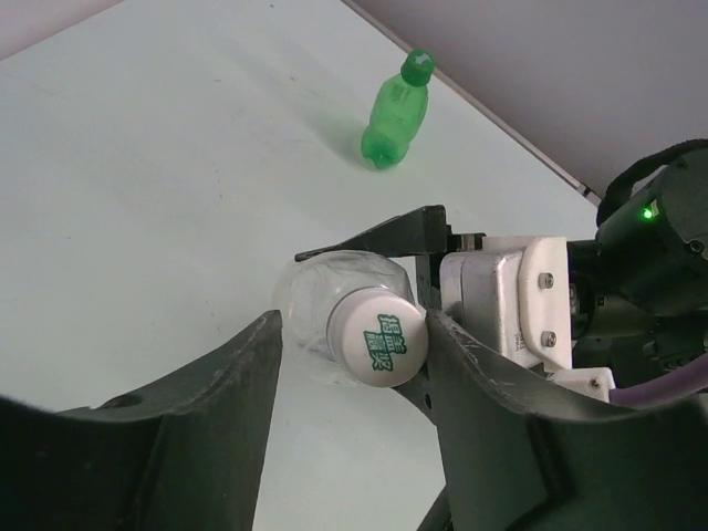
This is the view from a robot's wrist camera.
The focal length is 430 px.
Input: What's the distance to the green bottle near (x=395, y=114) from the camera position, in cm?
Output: Roughly 48.2 cm
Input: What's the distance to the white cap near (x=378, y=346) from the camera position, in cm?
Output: Roughly 13.6 cm
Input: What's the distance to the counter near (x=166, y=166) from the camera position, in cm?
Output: Roughly 50.3 cm
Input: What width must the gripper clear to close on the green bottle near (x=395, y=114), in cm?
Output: Roughly 5.9 cm
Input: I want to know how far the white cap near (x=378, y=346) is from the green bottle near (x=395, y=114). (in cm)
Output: Roughly 40.0 cm
